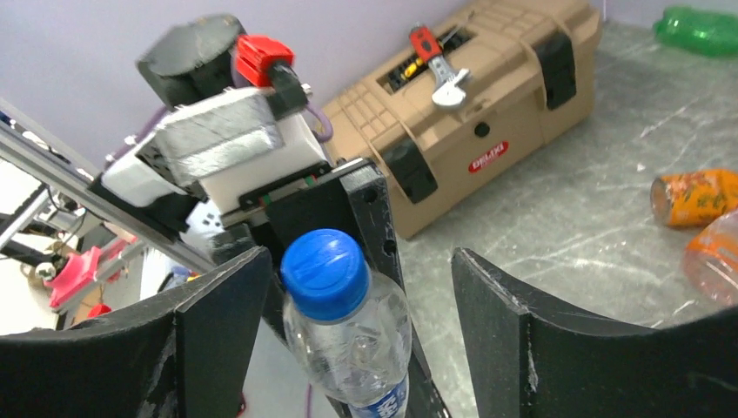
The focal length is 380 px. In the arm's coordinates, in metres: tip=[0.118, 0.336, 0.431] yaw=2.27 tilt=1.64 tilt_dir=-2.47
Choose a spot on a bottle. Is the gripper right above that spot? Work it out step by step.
Bottle: at (346, 317)
Where the gripper would land: (361, 254)
Gap right in the picture: about -0.011 m
Gap up in the picture: about -0.021 m
Picture right, in the arm's axes = (cos(yaw), sin(yaw)) = (cos(2.27), sin(2.27)) = (-0.644, 0.765)
Picture up, in the arm's axes = (-sin(yaw), cos(yaw)) = (-0.765, -0.644)
Move = gap right * picture right + gap up * picture up = -0.011 * (-0.644, 0.765) + (-0.021) * (-0.765, -0.644) = (0.023, 0.005) m
Goal = tip + move = (0.118, 0.336) + (0.023, 0.005) = (0.141, 0.341) m
Distance to move = sqrt(0.023^2 + 0.005^2) = 0.024 m
Lined up (within 0.02 m)? 0.024 >= 0.02, so no
